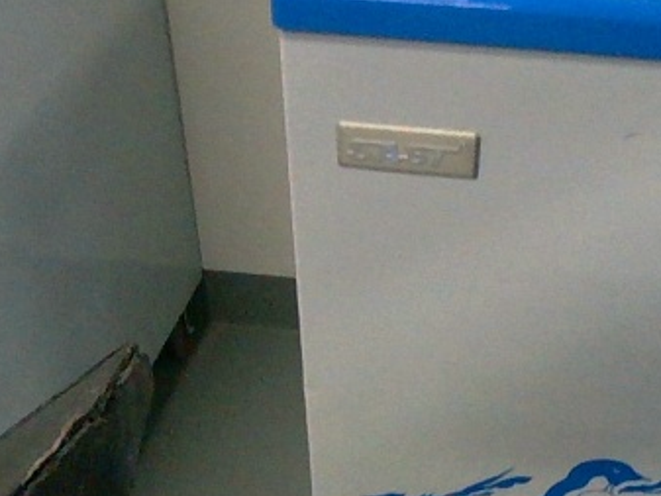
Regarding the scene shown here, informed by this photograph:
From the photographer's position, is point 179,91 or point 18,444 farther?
point 179,91

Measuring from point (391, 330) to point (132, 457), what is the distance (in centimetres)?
35.8

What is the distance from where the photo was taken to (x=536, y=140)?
0.361 m

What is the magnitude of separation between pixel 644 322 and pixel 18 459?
0.378 m

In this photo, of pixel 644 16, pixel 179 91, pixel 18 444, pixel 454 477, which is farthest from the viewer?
pixel 179 91

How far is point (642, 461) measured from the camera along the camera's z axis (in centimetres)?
45.9

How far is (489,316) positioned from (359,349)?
0.273 ft

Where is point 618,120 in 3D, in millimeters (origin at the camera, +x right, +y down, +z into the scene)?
(131, -58, 345)

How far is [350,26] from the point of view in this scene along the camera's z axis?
0.355 meters

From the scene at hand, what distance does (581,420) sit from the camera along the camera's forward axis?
1.482 ft

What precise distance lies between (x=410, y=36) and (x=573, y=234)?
0.128m

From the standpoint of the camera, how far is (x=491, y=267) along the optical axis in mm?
408

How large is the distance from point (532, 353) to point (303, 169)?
0.164 m

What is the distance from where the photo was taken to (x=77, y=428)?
8.3 cm

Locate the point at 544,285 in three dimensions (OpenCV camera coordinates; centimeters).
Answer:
(11.2, 2.0, 40.5)

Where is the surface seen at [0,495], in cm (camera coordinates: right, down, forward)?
(-3.0, 2.2, 7.4)

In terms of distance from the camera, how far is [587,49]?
12.95 inches

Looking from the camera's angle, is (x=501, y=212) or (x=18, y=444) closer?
(x=18, y=444)

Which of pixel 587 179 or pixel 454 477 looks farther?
pixel 454 477

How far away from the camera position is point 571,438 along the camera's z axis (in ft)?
1.514

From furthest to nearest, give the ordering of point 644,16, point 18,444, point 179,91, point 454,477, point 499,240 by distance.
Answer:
point 179,91 → point 454,477 → point 499,240 → point 644,16 → point 18,444

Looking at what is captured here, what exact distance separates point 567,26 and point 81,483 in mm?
297

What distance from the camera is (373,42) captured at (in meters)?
0.357
